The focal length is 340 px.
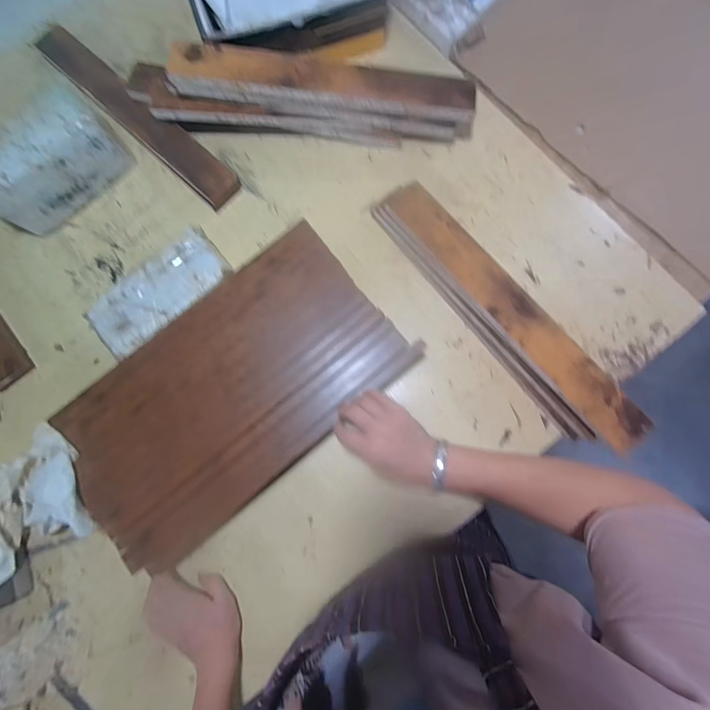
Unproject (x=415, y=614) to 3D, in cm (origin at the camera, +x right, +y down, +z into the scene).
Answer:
(4.6, 19.6, 25.2)

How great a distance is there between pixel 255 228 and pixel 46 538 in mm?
562

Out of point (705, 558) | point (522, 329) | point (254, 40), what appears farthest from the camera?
point (254, 40)

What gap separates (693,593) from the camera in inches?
8.10

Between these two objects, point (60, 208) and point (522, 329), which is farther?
point (60, 208)

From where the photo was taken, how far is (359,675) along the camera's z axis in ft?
0.828

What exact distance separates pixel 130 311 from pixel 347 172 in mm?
413

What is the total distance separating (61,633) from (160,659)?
0.148 metres

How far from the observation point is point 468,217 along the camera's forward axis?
1.837 ft

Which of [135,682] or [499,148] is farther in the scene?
[499,148]

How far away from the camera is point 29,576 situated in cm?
48.6

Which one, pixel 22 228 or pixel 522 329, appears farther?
pixel 22 228

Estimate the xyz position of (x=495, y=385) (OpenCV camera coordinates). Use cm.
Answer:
(21.5, 4.7, 51.4)

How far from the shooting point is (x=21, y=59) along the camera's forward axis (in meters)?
0.629

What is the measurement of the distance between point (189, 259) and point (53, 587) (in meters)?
0.517

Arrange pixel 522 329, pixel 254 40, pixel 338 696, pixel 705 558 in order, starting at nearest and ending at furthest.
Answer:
pixel 705 558 < pixel 338 696 < pixel 522 329 < pixel 254 40

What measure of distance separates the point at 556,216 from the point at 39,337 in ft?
2.809

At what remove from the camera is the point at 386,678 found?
23.9 cm

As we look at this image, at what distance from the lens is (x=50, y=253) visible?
0.565m

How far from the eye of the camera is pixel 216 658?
430mm

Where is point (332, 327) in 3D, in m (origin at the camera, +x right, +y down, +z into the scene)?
(-0.031, -0.039, 0.475)

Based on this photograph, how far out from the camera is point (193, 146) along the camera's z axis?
550 mm

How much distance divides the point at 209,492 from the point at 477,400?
397 millimetres
